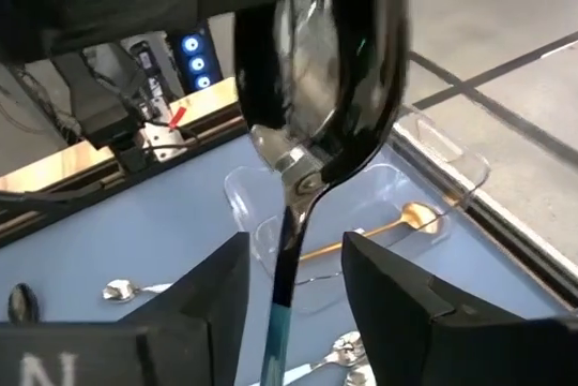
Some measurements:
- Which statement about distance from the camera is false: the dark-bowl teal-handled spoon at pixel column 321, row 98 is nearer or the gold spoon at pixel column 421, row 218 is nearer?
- the gold spoon is nearer
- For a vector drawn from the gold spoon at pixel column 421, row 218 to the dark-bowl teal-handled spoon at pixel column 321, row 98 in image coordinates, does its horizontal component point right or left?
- left
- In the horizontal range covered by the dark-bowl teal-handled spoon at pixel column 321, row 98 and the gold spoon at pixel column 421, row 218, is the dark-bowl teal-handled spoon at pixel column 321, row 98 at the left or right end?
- left
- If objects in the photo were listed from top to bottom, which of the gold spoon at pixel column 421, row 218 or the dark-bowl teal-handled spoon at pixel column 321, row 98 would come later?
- the gold spoon
